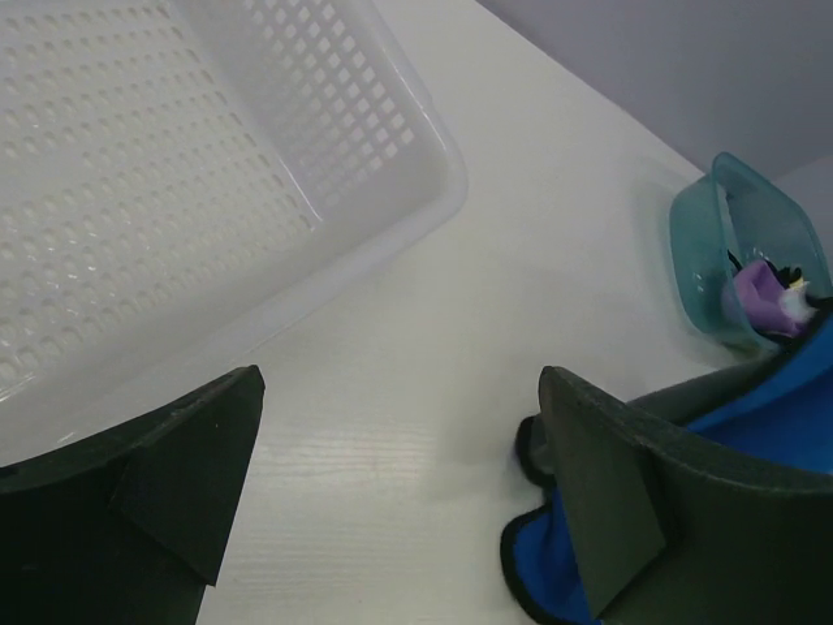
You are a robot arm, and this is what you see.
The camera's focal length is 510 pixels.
how much do we shift the wrist sideways to center the fingers on the white perforated basket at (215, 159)
Should be 11.9 centimeters to the left.
